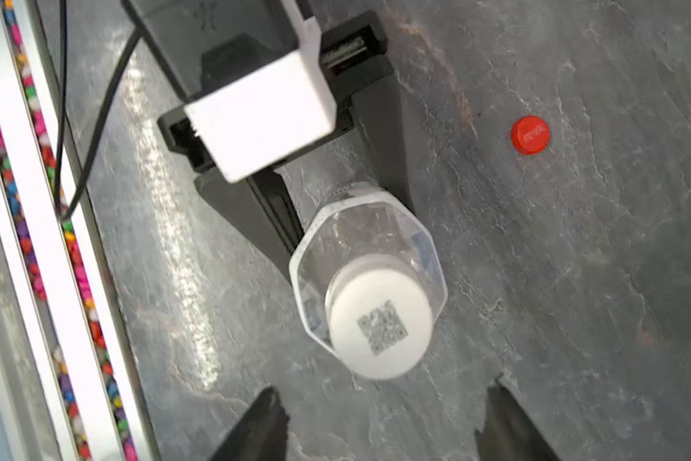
For someone opposite the camera, to bring the small round white plastic cap near (375, 300) closer to the red cap near (531, 131), should I say move it to your right or left? Format: JSON
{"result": "left"}
If you kept only the pixel columns with index below width / 2, would the red cap near (531, 131) still be visible? Format: JSON
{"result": "no"}
